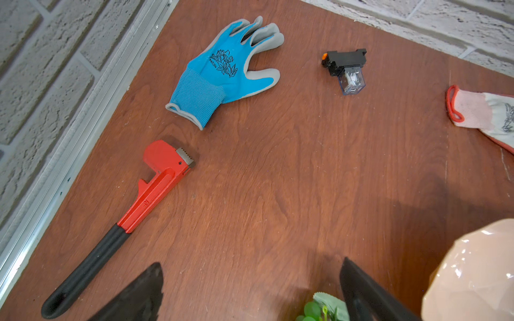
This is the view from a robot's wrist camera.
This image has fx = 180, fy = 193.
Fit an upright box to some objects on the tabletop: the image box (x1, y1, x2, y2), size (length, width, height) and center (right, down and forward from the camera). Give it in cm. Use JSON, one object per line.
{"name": "red pipe wrench", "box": [41, 140, 195, 319], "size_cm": [22.1, 6.0, 2.2], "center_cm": [-17.5, 6.9, 22.1]}
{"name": "blue glove", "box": [166, 16, 284, 130], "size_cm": [21.7, 11.4, 3.0], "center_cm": [-3.8, -13.0, 29.2]}

